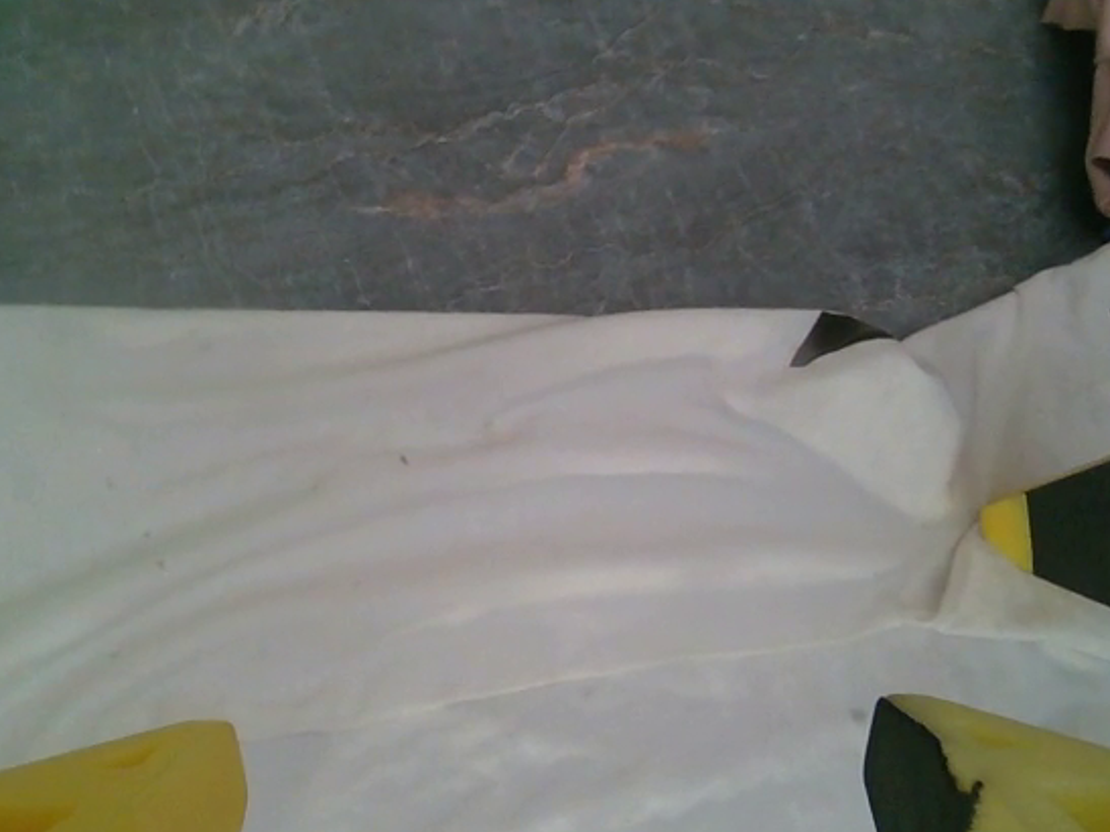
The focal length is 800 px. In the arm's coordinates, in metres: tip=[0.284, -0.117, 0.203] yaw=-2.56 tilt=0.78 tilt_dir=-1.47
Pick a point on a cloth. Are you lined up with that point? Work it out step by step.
Cloth: at (412, 504)
Where the gripper would land if lowered vertically: (319, 665)
Error right in the picture ≈ 0.030 m
Error up in the picture ≈ 0.056 m
Picture right, in the arm's axes = (cos(yaw), sin(yaw)) = (cos(-2.56), sin(-2.56)) = (-0.836, -0.549)
Picture up, in the arm's axes = (-sin(yaw), cos(yaw)) = (0.549, -0.836)
Move = error right · picture right + error up · picture up = 0.030 · (-0.836, -0.549) + 0.056 · (0.549, -0.836) = (0.006, -0.063) m
New position = tip + move = (0.284, -0.117) + (0.006, -0.063) = (0.290, -0.180) m
Length of the move = √(0.006² + (-0.063)²) = 0.063 m
Lined up (within 0.02 m)? 0.063 ≥ 0.02, so no
